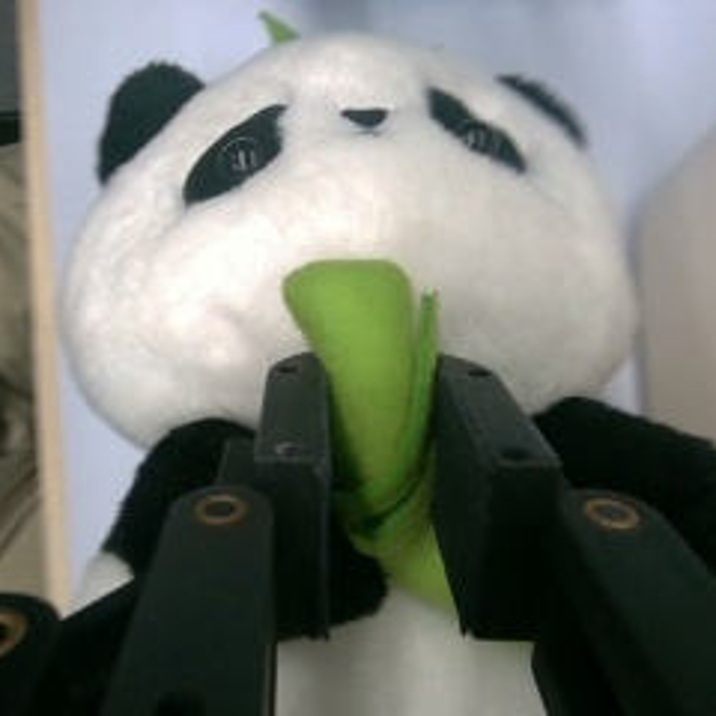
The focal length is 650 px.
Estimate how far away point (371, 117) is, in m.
0.119
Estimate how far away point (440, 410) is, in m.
0.093
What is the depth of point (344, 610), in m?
0.091
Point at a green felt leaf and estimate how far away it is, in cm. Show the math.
Position in the image: (359, 320)
Edges: (358, 261), (376, 559)
Size in the image = √((376 − 358)² + (559 − 261)²) = 299 px
True size ≈ 4.5 cm
Distance from the camera = focal length × true size / size in the image = 650 × 4.5 / 299 = 9.8 cm
